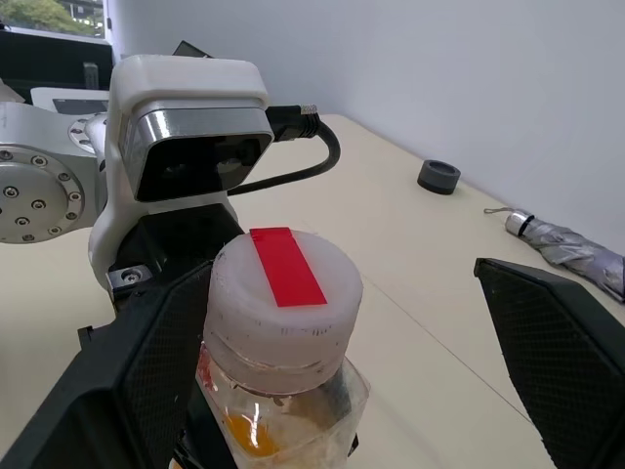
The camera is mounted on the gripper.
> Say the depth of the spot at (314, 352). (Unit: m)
0.099m
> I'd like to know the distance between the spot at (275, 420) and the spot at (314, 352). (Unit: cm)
2.6cm
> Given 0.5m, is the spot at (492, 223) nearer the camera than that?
no
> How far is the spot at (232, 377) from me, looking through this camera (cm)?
10.6cm
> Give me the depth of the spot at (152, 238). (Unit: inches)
5.7in
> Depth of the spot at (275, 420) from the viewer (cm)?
10.8cm
